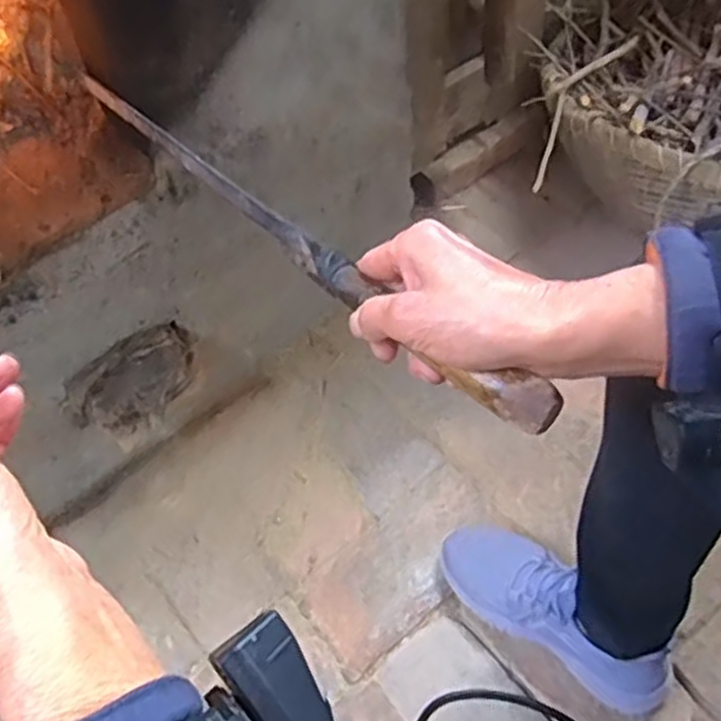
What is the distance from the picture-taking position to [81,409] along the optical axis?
2.671 feet

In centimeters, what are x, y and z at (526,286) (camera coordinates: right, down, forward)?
(7.5, -3.4, 34.1)

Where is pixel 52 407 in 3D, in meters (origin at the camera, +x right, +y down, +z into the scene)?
(-0.332, 0.050, 0.808)

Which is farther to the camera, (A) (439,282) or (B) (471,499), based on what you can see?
(B) (471,499)

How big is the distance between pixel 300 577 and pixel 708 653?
42.2cm

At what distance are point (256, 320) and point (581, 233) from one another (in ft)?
1.643

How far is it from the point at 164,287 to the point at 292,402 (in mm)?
245

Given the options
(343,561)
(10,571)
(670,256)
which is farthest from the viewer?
(343,561)

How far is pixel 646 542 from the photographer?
0.647 m

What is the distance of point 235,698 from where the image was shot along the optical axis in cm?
28.2

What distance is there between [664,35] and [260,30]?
1.903ft

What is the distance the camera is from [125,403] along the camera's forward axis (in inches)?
31.88

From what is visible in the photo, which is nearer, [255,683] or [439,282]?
[255,683]

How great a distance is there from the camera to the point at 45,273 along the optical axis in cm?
68.6

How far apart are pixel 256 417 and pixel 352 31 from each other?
1.575 ft

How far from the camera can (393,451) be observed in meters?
0.917

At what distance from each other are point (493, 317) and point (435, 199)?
2.703 ft

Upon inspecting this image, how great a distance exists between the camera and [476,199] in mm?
1128

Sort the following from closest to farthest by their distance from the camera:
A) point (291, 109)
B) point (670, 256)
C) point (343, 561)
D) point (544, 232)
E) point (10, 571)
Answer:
point (10, 571)
point (670, 256)
point (291, 109)
point (343, 561)
point (544, 232)

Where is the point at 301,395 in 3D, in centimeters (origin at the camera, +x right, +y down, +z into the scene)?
(-7.6, 4.4, 96.6)

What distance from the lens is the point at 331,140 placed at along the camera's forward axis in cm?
81.9

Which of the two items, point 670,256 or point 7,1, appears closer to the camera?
point 670,256

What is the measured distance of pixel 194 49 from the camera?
0.638m
